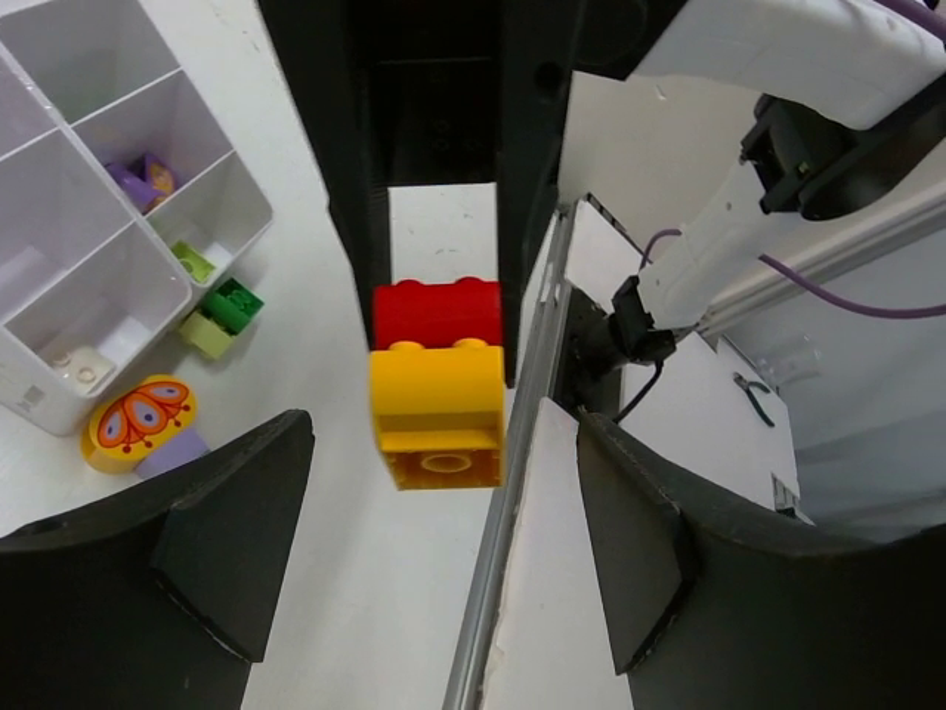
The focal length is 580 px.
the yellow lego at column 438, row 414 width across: 1.2 inches.
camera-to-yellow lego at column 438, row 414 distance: 5.3 inches.
